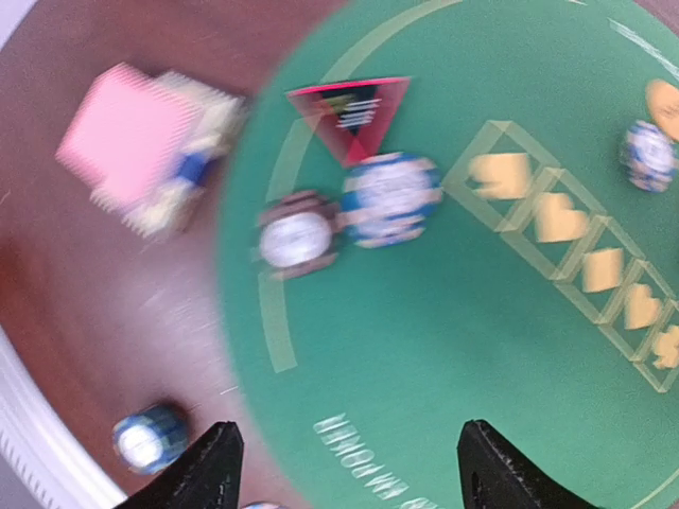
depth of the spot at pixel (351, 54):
20 cm
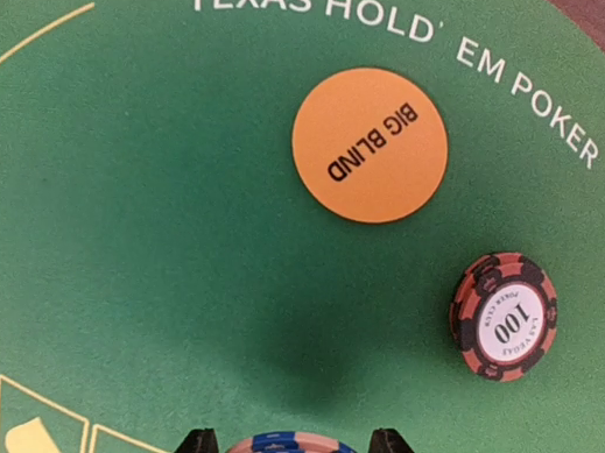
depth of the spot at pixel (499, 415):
12 cm
